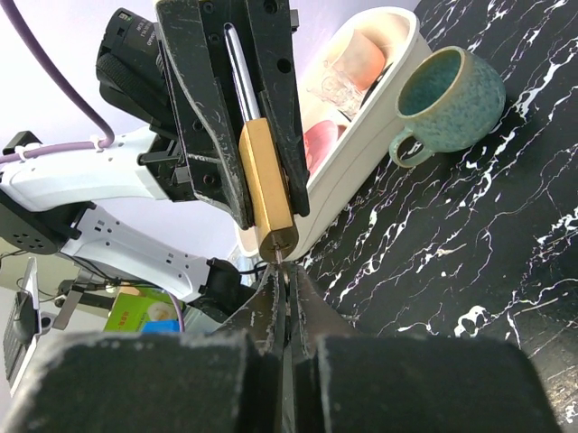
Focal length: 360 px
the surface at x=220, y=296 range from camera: 560 mm
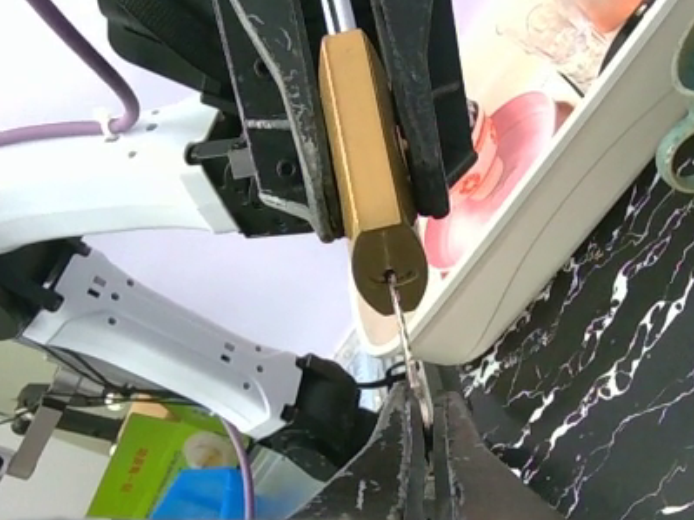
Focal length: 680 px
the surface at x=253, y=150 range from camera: 218 mm
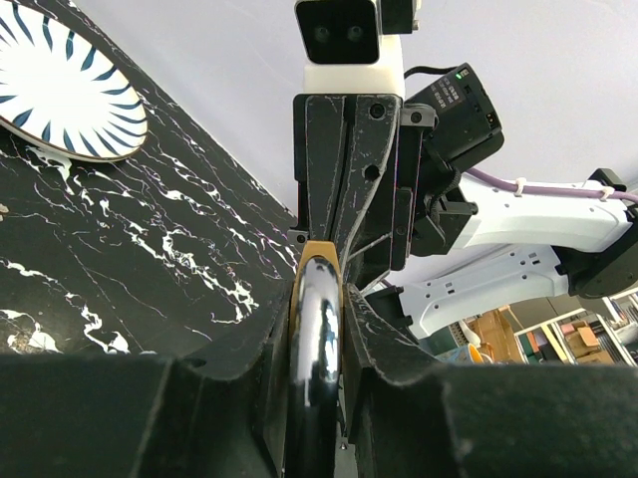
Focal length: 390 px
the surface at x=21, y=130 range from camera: 351 mm
